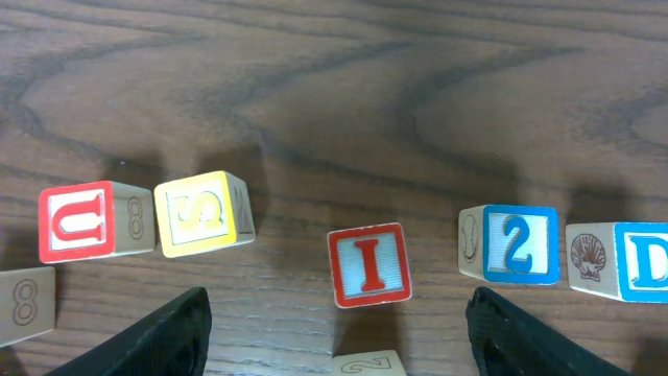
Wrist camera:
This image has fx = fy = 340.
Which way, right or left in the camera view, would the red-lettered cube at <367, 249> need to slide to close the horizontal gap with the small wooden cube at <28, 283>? left
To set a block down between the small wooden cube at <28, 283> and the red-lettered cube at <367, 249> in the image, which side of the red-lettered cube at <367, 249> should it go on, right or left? left
